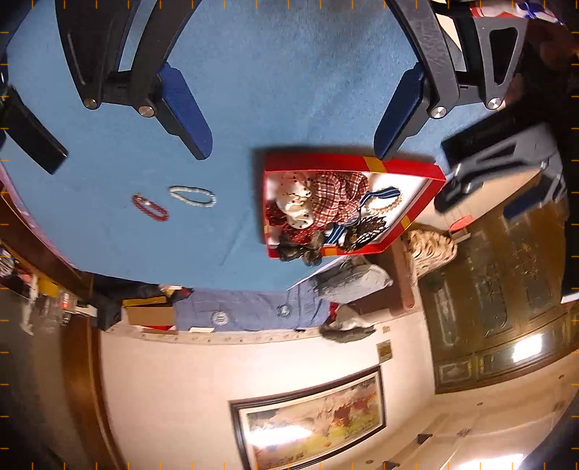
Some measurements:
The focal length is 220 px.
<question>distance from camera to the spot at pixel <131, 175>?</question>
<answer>0.240 metres.</answer>
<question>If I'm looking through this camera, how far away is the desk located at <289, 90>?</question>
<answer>0.187 metres.</answer>
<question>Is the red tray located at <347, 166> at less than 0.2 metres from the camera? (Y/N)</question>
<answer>N.</answer>
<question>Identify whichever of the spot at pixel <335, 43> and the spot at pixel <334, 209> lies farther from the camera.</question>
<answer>The spot at pixel <334, 209>.</answer>
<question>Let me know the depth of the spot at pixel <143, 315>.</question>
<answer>1.093 metres.</answer>
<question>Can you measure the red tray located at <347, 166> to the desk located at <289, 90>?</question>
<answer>0.112 metres.</answer>
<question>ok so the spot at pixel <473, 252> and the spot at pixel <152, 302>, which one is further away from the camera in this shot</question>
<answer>The spot at pixel <473, 252>.</answer>
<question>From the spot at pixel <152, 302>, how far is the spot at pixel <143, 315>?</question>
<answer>0.115 metres.</answer>
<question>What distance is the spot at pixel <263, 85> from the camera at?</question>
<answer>0.179 metres.</answer>
